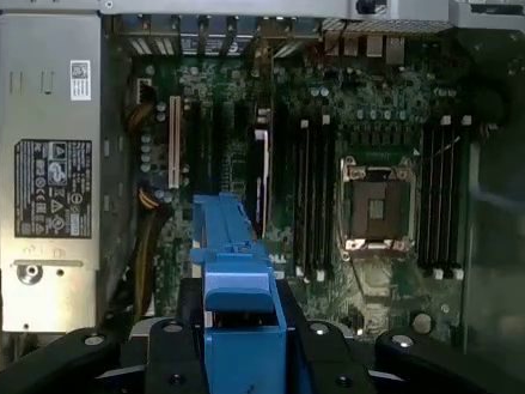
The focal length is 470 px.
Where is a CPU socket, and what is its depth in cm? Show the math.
Pixel: (376, 194)
Opposite edges: (376, 165), (376, 254)
Apparent span = 254 - 165 = 89 px
Real span: about 8.6 cm
Depth = focal length * real span / apparent span = 470 * 8.6 / 89 = 45.4 cm
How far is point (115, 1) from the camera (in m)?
0.295
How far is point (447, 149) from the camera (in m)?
0.455
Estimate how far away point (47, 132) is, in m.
0.303
